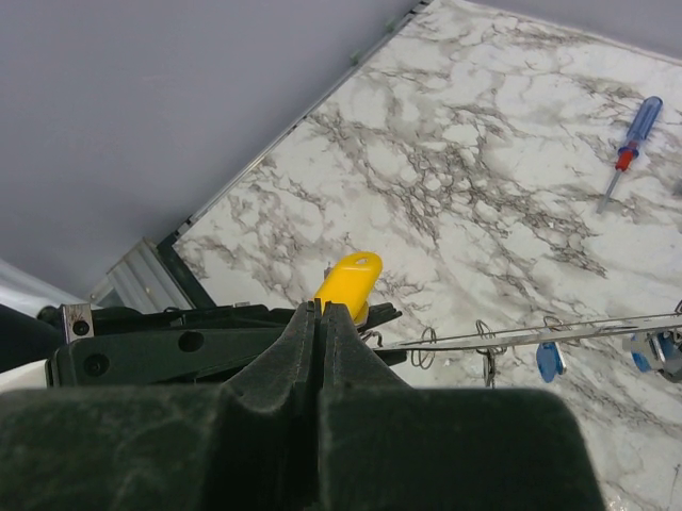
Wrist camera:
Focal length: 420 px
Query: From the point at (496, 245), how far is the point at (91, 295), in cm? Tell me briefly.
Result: The Euclidean distance from the point at (496, 245) to the point at (91, 295) measures 69.4cm.
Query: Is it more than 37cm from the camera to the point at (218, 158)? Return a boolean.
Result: True
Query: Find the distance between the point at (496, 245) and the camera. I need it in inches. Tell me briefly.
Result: Looking through the camera, the point at (496, 245) is about 21.5in away.
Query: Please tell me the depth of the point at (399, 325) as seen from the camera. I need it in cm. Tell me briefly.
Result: The camera is separated from the point at (399, 325) by 54.2cm.
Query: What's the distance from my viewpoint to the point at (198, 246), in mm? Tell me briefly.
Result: The point at (198, 246) appears at a camera distance of 719mm.
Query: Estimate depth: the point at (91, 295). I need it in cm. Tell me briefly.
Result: From the lens, the point at (91, 295) is about 75.1cm away.
